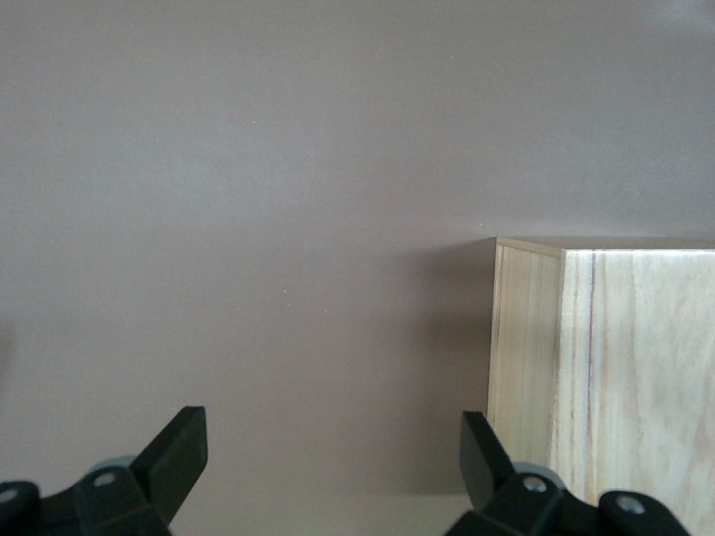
side shift to align with the block = 255 mm right
fingertip plane to the block = 269 mm
